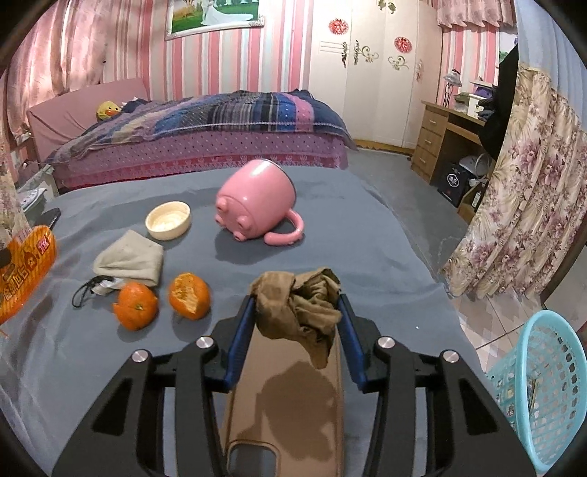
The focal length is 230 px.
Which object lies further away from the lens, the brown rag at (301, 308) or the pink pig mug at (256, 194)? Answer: the pink pig mug
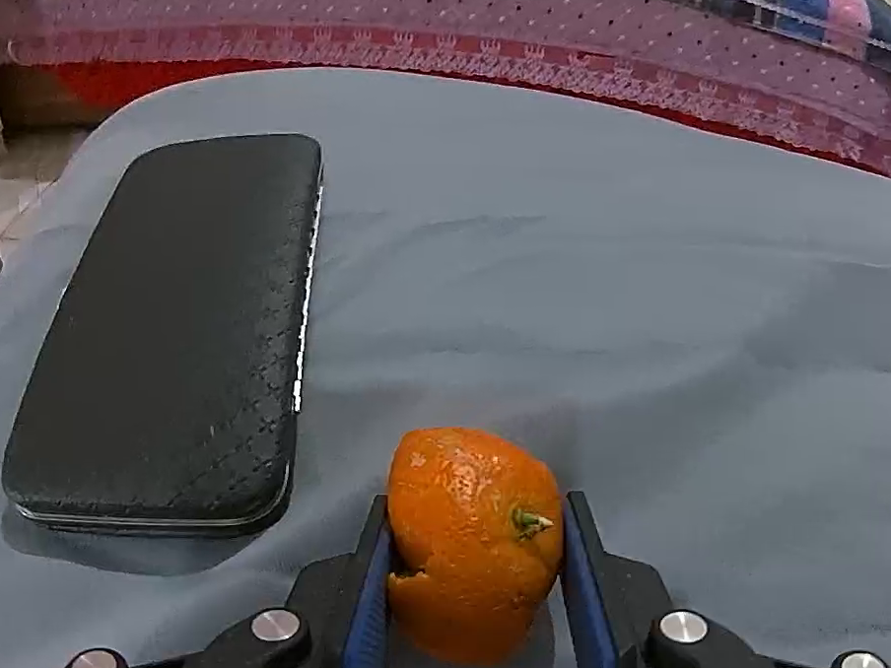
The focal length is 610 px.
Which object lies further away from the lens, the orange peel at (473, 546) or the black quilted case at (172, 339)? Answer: the black quilted case
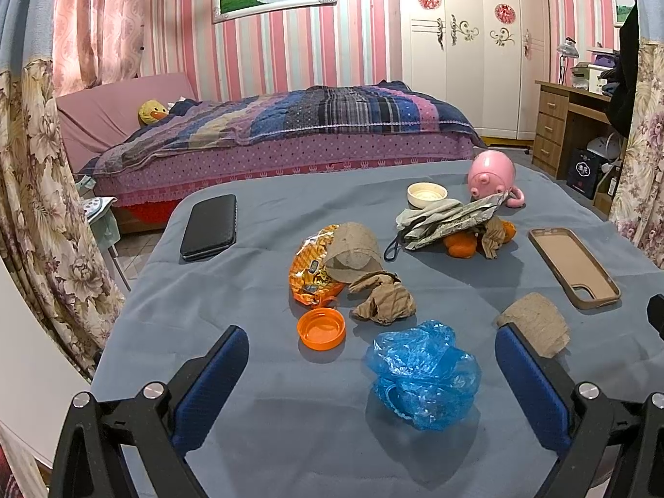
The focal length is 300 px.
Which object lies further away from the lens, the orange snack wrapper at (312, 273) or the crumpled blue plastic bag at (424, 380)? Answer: the orange snack wrapper
